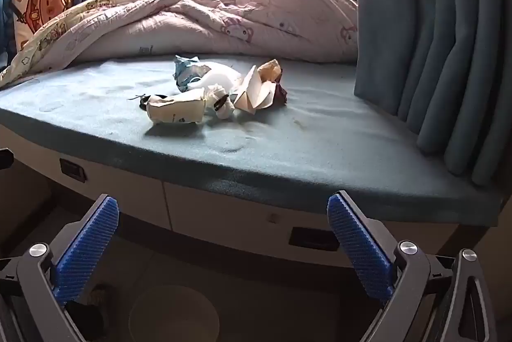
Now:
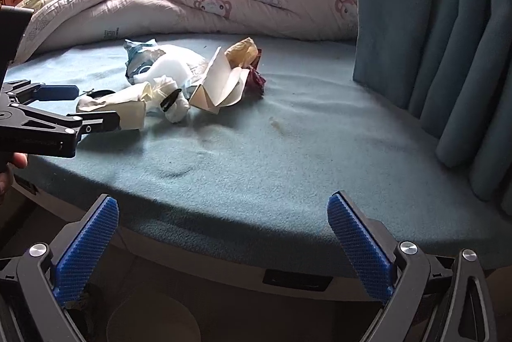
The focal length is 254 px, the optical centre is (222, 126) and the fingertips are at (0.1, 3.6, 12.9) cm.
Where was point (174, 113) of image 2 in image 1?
[223, 112]
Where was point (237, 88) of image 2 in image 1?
[269, 96]
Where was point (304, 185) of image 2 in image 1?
[321, 157]
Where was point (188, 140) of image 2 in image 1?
[236, 130]
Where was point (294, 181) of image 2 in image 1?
[314, 155]
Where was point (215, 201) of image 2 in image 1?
[263, 165]
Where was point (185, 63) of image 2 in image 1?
[230, 76]
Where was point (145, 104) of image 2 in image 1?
[205, 103]
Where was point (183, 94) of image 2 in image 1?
[229, 98]
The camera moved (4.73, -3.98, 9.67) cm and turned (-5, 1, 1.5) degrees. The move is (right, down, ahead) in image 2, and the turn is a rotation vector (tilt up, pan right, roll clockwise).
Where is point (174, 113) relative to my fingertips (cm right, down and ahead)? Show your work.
Match in image 1: (223, 112)
Lens distortion: small
Without the rotation = (223, 112) rotated by (5, -1, -1.5) degrees = (218, 90)
Disparity in x = 218 - 174 = 44 px
Pixels from centre = 218 - 222 = -4 px
Depth = (focal length · move right - pixels from centre · move ahead) / disparity = (254 · 4.73 - (-4) · 9.67) / 44 = (1201.42 - (-38.68)) / 44 = 1240.1 / 44 = 28.2 cm
Right of the camera ≈ -5.5 cm
Down from the camera ≈ -1.4 cm
Offset = (right, down, depth) - fingertips = (-5.5, -1.4, 28.2) - (0.1, 3.6, 12.9) = (-5.6, -5.0, 15.3) cm
Between the fingers? no
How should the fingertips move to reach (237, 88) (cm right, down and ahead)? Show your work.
Match in image 1: (269, 96)
Lens distortion: small
Without the rotation = (269, 96) rotated by (5, -1, -1.5) degrees = (264, 72)
Disparity in x = 264 - 237 = 27 px
Pixels from centre = 264 - 222 = 42 px
Depth = (focal length · move right - pixels from centre · move ahead) / disparity = (254 · 4.73 - 42 · 9.67) / 27 = (1201.42 - 406.14) / 27 = 795.28 / 27 = 29.5 cm
Right of the camera = (x - centre x) · depth / focal length = (237 - 222) · 29.5 / 254 = 1.7 cm
Down from the camera = (y - centre y) · depth / focal length = (88 - 126) · 29.5 / 254 = -4.4 cm
Offset = (right, down, depth) - fingertips = (1.7, -4.4, 29.5) - (0.1, 3.6, 12.9) = (1.6, -8.0, 16.6) cm
Between the fingers? no
